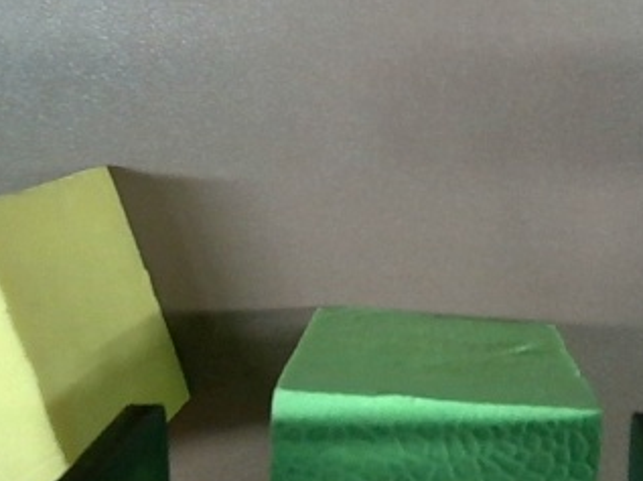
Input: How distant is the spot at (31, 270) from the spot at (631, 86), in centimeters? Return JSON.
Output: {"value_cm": 13.8}
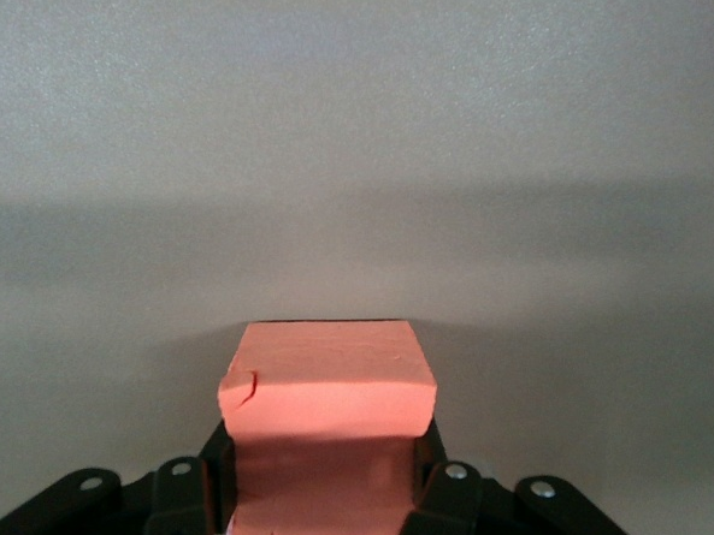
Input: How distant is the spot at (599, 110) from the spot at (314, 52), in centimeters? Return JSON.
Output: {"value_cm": 10.6}
